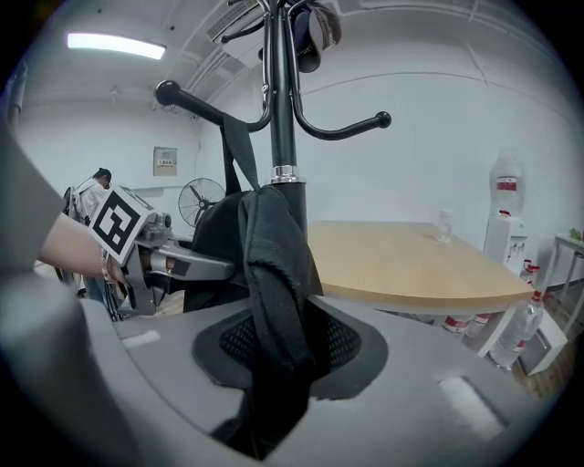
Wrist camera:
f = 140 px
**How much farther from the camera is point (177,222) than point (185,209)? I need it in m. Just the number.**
0.38

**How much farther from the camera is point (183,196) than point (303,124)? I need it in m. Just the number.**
1.49

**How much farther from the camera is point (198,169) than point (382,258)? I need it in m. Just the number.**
1.83

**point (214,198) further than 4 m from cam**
no

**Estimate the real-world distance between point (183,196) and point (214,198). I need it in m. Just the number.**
0.46

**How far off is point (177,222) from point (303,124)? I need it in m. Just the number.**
2.85

